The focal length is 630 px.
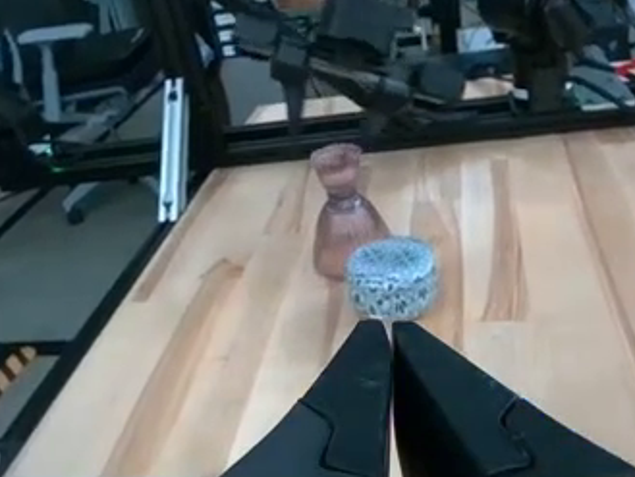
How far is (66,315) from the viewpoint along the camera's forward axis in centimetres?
213.1

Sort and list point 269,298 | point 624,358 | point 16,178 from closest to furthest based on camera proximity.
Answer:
point 624,358, point 269,298, point 16,178

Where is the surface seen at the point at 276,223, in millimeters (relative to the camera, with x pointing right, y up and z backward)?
(-37, 14, -578)

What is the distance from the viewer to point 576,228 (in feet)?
1.56

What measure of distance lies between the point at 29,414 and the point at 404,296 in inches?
10.27

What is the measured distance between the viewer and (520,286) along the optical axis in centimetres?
43.3

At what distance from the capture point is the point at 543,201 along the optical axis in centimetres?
51.7

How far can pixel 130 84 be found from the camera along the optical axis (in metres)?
2.52

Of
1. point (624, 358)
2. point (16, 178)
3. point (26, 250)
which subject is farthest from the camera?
point (26, 250)

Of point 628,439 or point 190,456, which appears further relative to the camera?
point 190,456

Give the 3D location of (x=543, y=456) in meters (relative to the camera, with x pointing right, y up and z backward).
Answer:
(0.023, -0.022, -0.061)

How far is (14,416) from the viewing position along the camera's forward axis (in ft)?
1.39

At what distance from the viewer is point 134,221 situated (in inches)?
103.91

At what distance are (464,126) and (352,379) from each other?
58.8 cm

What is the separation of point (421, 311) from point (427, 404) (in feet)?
1.13

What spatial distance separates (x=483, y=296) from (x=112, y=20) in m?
2.83

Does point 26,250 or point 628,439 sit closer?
point 628,439

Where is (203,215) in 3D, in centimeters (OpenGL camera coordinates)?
(-11.0, 2.3, -61.8)

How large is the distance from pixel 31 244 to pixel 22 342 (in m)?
0.76

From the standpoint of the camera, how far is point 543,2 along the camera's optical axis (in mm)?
553

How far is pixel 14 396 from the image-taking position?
1.78 meters

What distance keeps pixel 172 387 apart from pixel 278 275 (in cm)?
12.8

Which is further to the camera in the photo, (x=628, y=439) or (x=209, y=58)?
(x=209, y=58)
